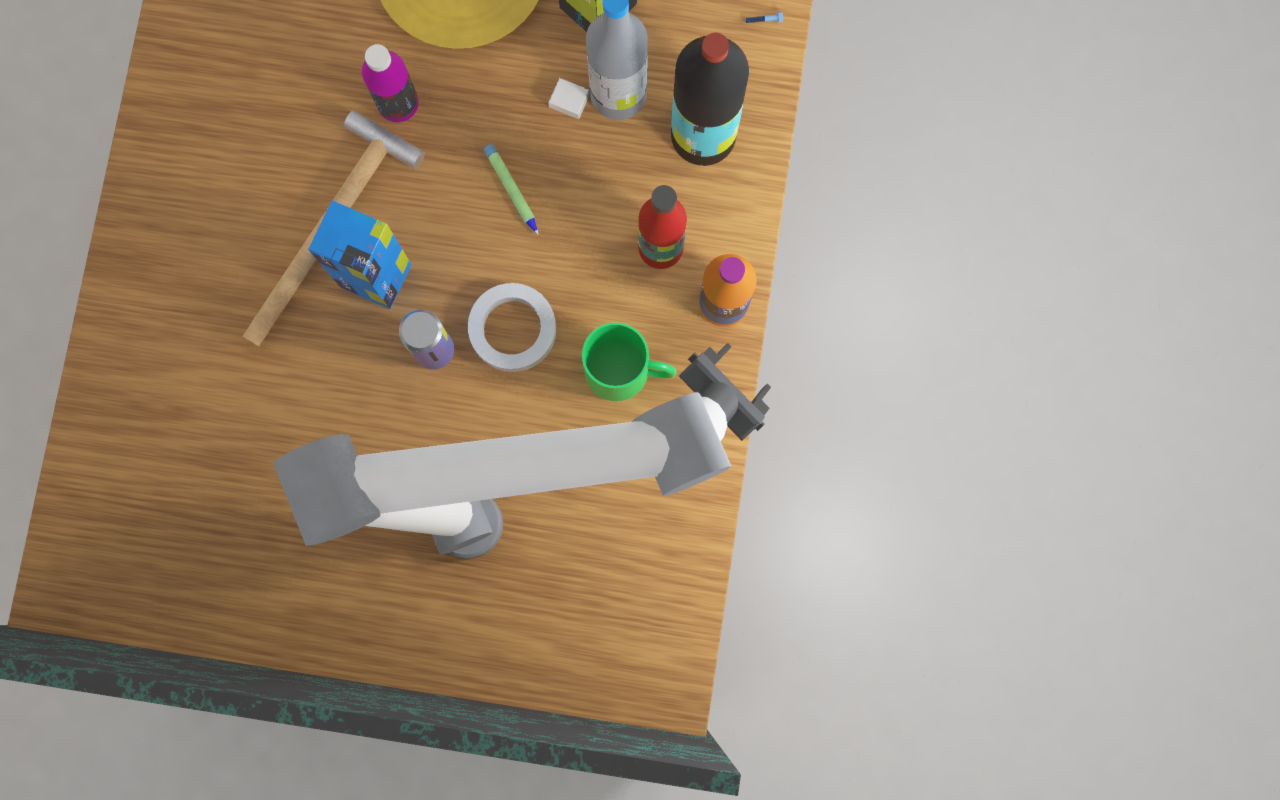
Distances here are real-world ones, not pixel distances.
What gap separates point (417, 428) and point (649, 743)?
56.0 centimetres

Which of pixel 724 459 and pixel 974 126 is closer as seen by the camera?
pixel 724 459

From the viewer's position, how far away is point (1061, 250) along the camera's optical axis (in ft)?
8.898

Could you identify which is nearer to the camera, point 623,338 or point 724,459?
point 724,459

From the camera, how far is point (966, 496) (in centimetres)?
264.4

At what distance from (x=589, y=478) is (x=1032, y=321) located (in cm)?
156.7

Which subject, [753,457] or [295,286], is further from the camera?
[753,457]

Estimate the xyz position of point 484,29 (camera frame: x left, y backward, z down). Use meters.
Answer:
(0.209, -2.039, -0.499)

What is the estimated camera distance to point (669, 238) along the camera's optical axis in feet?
6.101

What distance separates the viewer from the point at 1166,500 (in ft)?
8.674

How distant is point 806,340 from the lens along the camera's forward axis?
2.686 m

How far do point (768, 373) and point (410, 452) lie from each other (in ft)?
4.773

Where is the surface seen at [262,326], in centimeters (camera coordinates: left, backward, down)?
(49.0, -196.4, -9.5)

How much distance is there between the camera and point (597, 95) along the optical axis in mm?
1970

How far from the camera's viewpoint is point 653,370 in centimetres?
195.2

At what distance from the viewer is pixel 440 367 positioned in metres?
1.970

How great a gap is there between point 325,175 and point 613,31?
18.53 inches
